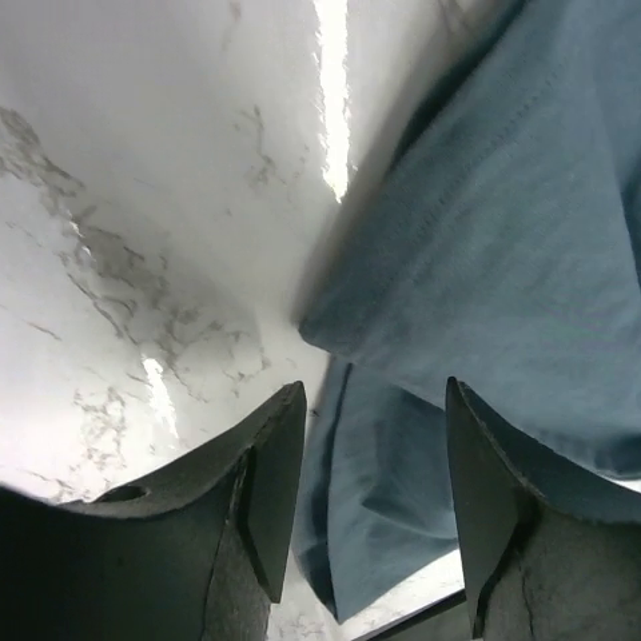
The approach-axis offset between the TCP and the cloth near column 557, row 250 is 3 cm.
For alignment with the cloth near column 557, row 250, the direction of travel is right.
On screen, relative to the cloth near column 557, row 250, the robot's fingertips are lower.
